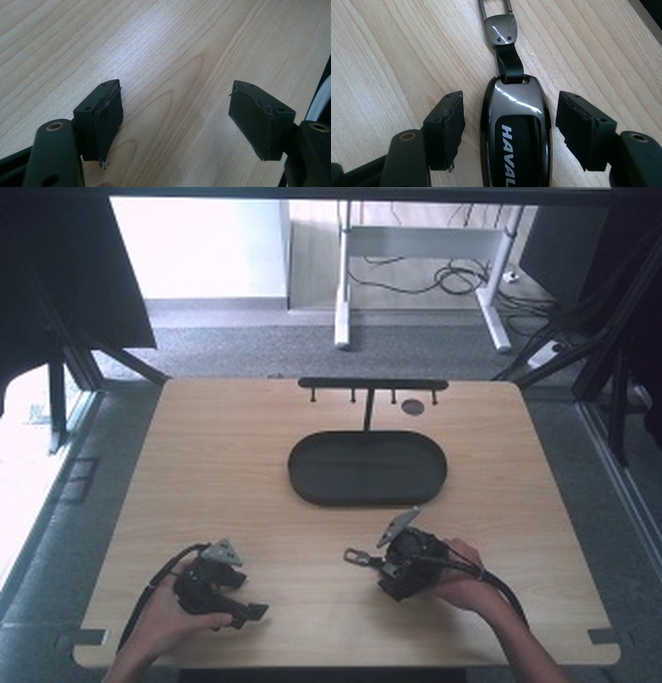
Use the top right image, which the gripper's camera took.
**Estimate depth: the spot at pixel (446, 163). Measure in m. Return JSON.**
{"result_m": 0.068}

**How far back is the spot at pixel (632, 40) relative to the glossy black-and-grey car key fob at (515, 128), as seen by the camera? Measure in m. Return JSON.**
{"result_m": 0.023}

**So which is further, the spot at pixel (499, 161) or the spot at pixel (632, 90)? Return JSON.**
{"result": "spot at pixel (632, 90)"}

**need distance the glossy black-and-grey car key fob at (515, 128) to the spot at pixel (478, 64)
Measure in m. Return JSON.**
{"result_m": 0.048}

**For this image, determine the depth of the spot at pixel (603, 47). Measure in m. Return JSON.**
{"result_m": 0.120}

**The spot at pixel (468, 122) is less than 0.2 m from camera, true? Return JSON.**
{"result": true}

